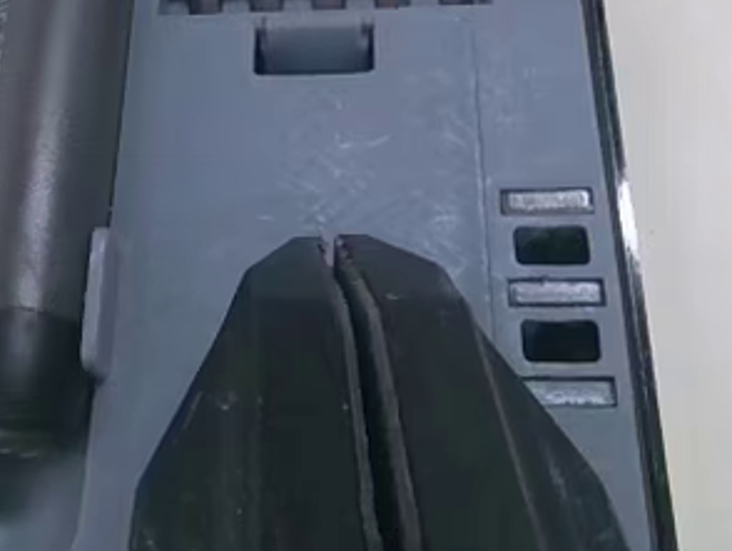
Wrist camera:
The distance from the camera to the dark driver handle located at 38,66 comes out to 105 millimeters.
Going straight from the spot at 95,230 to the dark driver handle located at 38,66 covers 21 millimeters.
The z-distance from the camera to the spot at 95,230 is 101 millimeters.
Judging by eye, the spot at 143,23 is 116 millimeters from the camera.
